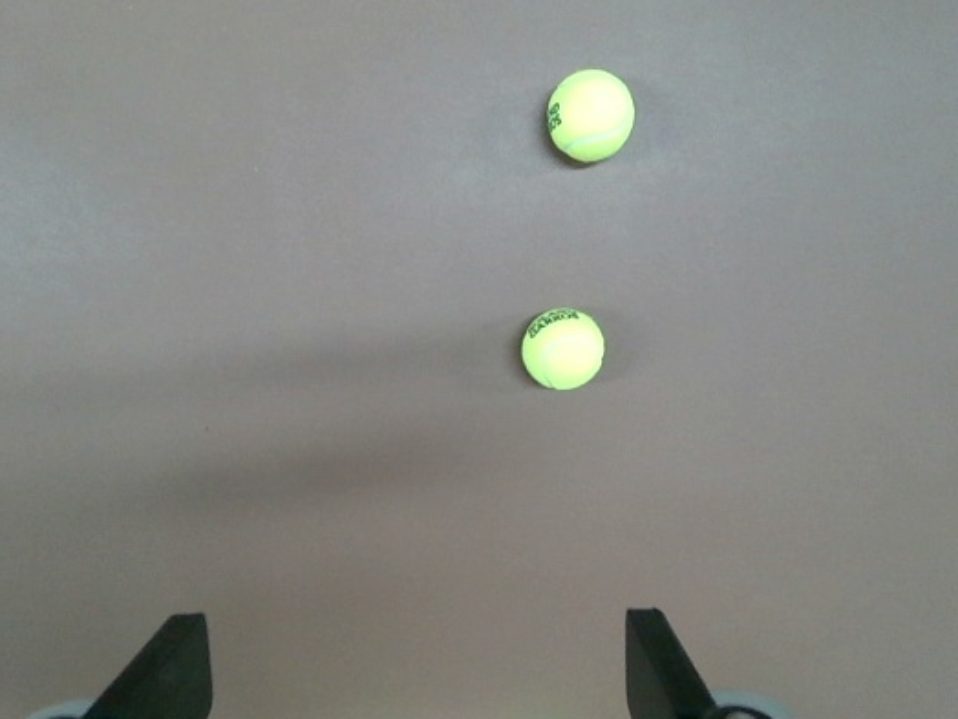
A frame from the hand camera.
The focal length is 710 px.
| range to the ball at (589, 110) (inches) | 21.1 |
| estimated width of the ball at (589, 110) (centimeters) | 6.6 |
